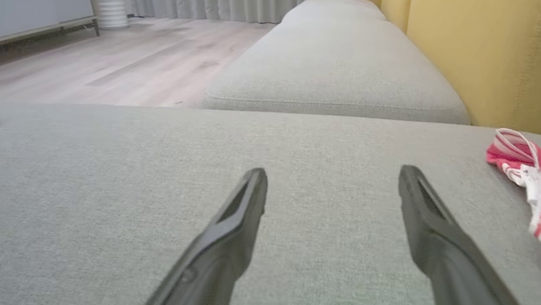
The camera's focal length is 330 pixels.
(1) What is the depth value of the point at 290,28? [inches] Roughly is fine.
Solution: The distance from the camera to the point at 290,28 comes out to 44 inches.
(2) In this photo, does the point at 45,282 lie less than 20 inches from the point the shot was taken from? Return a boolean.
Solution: True
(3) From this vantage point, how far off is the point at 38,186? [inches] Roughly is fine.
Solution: In camera coordinates, the point at 38,186 has a depth of 13 inches.
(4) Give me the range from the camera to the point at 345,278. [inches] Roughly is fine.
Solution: By my estimate, the point at 345,278 is 8 inches from the camera.
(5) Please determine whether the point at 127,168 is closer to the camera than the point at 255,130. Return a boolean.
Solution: True
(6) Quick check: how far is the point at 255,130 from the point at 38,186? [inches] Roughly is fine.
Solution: A string stretched from the point at 255,130 to the point at 38,186 would measure 8 inches.
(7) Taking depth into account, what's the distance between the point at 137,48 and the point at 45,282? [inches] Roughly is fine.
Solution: The point at 137,48 and the point at 45,282 sit about 102 inches from each other.
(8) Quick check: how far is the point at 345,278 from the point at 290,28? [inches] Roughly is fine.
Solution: The distance from the point at 345,278 to the point at 290,28 is 41 inches.
